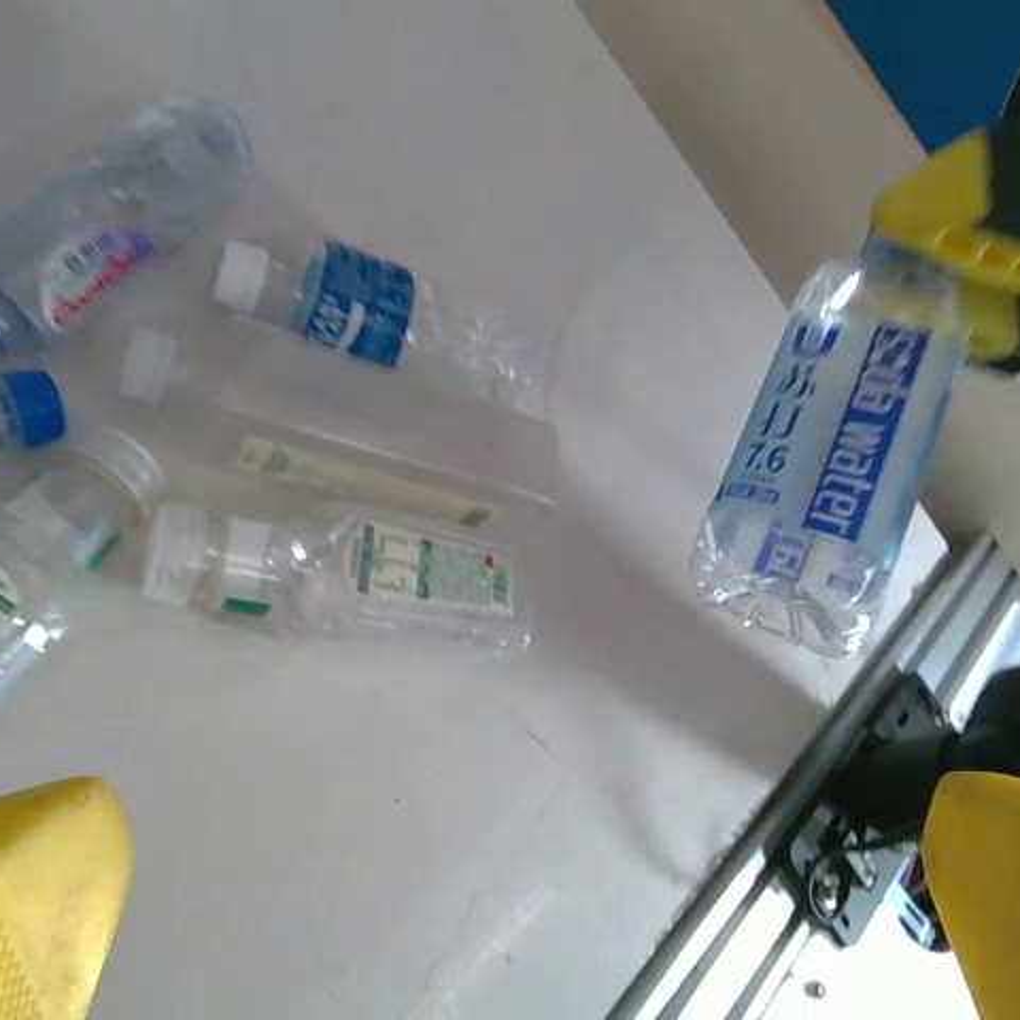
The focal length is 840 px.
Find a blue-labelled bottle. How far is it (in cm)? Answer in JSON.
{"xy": [810, 515], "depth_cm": 25.1}
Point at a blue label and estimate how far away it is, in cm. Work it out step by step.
Pixel: (366, 298)
Opposite edges: (346, 351), (376, 260)
Size in the image = sqrt((376 - 346)^2 + (351 - 260)^2) = 96 px
Real size ≈ 4.7 cm
Distance = focal length * real size / size in the image = 840 * 4.7 / 96 = 41.1 cm
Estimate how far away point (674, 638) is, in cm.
49.5
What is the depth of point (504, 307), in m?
0.523
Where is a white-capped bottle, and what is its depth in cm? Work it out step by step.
Pixel: (343, 568)
Opposite edges: (148, 547), (528, 591)
Size in the image = sqrt((528 - 148)^2 + (591 - 547)^2) = 383 px
Real size ≈ 15.9 cm
Distance = focal length * real size / size in the image = 840 * 15.9 / 383 = 34.9 cm
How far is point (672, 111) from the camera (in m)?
0.768
